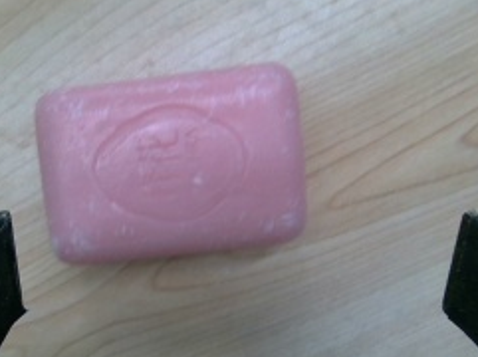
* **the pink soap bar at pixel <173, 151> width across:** 2.0 in
